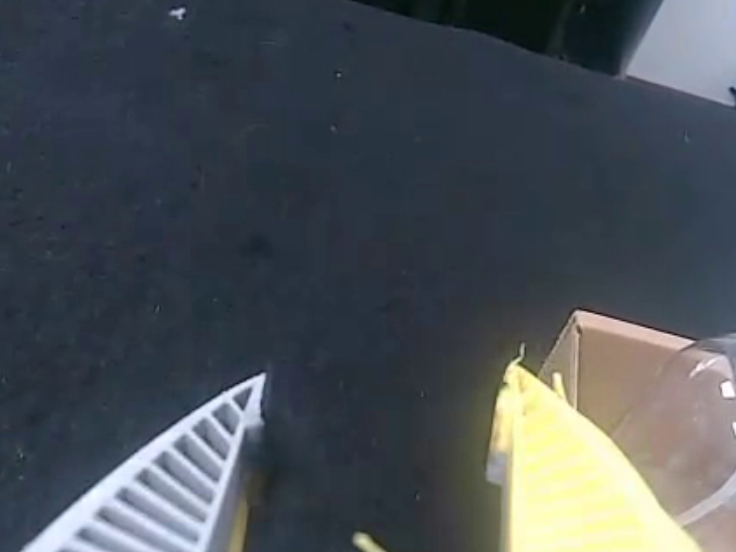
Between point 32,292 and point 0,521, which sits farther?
point 32,292

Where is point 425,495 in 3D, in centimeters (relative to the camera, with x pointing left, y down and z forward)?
(-1.8, 6.7, 24.1)

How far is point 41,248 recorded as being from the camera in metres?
0.286

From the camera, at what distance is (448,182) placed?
1.192 feet

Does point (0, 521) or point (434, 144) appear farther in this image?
point (434, 144)

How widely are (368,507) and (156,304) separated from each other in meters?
0.103

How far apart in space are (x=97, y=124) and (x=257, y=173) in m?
0.073

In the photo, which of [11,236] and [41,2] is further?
[41,2]

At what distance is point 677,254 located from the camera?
35.4 centimetres

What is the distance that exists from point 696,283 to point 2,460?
27.5 cm

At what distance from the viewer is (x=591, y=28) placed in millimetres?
1096

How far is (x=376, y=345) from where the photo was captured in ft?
0.927

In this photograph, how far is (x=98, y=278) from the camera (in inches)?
11.05

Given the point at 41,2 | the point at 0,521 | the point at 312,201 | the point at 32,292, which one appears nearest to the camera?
the point at 0,521

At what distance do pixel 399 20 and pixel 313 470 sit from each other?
314 millimetres

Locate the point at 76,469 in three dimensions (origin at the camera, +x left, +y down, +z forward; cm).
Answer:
(8.3, 5.5, 22.6)

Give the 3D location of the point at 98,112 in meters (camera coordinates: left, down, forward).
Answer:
(0.118, -0.072, 0.352)

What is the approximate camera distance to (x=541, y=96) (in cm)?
43.6

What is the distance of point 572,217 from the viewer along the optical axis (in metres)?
0.361

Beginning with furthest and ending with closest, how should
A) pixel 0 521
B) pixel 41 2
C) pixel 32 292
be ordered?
pixel 41 2 > pixel 32 292 > pixel 0 521

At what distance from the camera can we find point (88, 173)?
32.1 cm

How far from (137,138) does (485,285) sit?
0.162m

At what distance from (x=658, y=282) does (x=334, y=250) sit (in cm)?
13.8
